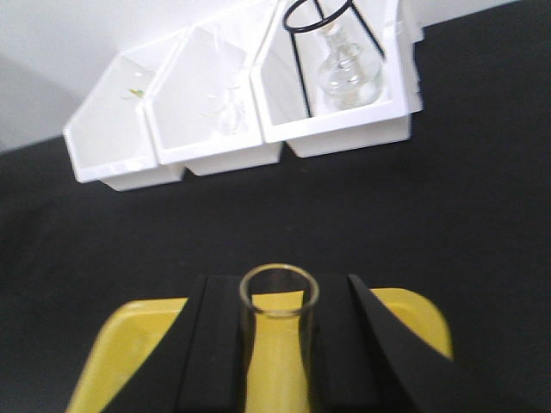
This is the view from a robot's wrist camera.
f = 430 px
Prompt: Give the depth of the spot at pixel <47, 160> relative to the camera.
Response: 878 millimeters.

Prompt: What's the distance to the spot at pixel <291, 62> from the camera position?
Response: 507 millimeters.

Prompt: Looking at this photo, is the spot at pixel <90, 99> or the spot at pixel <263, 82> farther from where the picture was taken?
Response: The spot at pixel <90, 99>.

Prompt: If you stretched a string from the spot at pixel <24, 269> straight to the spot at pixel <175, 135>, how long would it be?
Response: 328 millimeters.

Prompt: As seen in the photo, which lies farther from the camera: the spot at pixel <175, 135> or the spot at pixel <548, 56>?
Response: The spot at pixel <175, 135>.

